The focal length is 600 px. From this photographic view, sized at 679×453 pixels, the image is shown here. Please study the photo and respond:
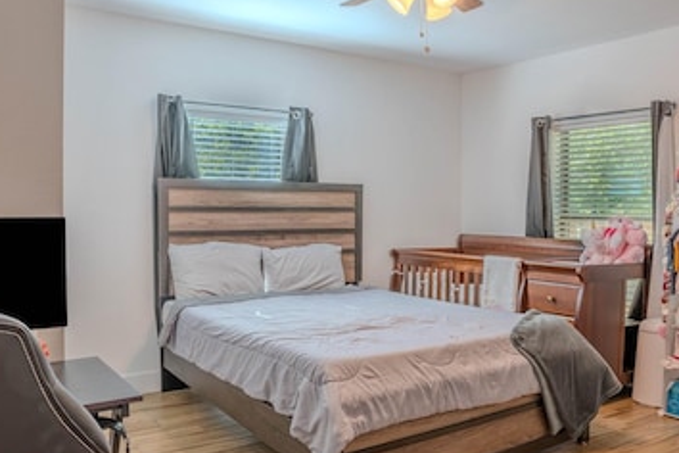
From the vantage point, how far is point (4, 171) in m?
2.05

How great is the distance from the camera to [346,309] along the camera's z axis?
148 inches

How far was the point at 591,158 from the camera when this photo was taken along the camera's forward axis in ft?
15.8

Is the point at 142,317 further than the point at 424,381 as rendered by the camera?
Yes

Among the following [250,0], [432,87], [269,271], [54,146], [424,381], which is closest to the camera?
[54,146]

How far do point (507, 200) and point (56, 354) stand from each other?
4189 millimetres

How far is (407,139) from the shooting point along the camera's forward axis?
556 centimetres

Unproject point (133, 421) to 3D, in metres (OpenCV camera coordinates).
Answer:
(-1.26, 1.19, 3.64)

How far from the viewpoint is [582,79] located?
190 inches

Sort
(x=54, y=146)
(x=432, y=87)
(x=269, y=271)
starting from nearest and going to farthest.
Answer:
(x=54, y=146) < (x=269, y=271) < (x=432, y=87)

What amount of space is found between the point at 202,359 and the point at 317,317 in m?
0.71

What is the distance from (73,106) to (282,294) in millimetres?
1895

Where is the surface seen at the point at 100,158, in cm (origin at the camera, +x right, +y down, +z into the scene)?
(-163, -46, 410)

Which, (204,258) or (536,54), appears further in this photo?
(536,54)

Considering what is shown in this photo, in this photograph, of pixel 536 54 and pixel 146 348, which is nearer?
pixel 146 348

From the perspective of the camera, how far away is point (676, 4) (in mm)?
3775

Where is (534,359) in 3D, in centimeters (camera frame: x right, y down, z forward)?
(98, 68, 301)

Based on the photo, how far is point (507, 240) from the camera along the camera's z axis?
5.31 meters

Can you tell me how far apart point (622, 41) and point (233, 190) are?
3.14 m

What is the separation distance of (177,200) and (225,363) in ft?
5.07

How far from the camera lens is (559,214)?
5068 mm

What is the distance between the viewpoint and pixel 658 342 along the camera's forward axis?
3.96 meters

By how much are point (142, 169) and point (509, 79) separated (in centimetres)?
328
